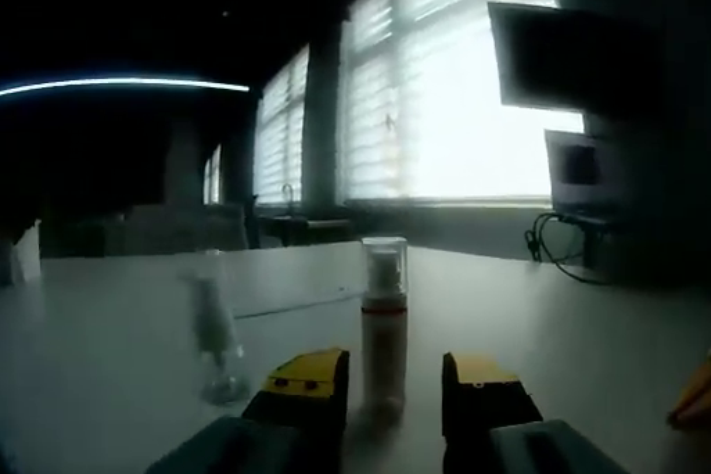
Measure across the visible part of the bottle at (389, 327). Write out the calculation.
Real size ≈ 2.6 cm
Endpoints: (363, 327), (406, 327)
Apparent size = 406 - 363 = 43 px
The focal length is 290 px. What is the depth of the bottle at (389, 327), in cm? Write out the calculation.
Distance from the camera = focal length · real size / apparent size = 290 · 2.6 / 43 = 17.5 cm
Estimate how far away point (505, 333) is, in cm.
30.0
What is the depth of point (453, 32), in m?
1.339
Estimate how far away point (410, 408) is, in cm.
18.0
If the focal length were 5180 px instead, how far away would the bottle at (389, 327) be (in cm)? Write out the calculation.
Distance from the camera = focal length · real size / apparent size = 5180 · 2.6 / 43 = 313.2 cm
